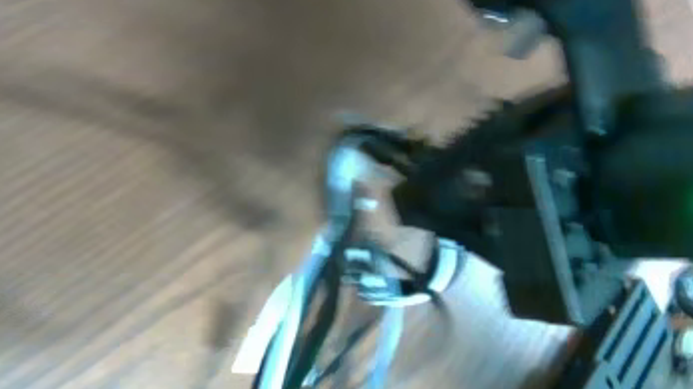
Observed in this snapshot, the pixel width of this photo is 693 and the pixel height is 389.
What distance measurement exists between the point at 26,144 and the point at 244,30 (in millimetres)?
145

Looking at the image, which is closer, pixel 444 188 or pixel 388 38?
pixel 444 188

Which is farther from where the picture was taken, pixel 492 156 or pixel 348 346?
pixel 348 346

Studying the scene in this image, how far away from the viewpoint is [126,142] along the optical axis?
30.6 cm

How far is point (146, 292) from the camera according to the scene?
295 millimetres

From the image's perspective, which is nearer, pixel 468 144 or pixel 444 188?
pixel 468 144

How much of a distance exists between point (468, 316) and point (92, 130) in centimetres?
26.8

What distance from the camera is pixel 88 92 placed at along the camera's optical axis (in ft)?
0.981

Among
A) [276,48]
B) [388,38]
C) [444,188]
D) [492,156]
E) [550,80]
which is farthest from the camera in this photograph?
[550,80]

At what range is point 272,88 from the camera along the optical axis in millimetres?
374

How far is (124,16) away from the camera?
0.321 meters

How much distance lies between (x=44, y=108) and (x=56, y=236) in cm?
5.9

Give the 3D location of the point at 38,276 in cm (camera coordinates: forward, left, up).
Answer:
(26.4, 13.3, -3.5)

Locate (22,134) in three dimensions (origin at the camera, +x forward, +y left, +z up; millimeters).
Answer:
(273, 143, 27)

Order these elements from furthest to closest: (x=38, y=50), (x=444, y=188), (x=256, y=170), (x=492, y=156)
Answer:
(x=256, y=170), (x=38, y=50), (x=444, y=188), (x=492, y=156)

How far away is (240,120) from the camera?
1.161ft

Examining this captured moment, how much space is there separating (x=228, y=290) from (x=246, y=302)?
0.48 inches

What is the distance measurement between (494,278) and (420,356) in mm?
93

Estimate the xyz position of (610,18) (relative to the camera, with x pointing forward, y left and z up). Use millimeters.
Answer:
(234, -86, 57)

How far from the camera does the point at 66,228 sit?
10.89 inches

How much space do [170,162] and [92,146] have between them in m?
0.040

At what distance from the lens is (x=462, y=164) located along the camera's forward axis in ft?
0.826

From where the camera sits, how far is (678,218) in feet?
0.680
